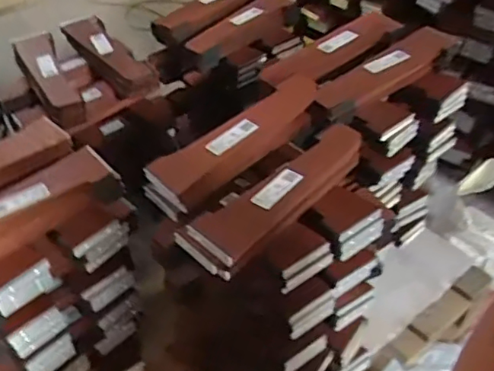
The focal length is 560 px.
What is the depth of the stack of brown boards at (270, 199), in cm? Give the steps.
Edges: (190, 257), (361, 138)
Real span ≈ 28.7 cm
Span in pixels = √((361 - 190)² + (257 - 138)²) = 208 px
Distance from the camera = focal length × real span / span in pixels = 560 × 28.7 / 208 = 77.3 cm
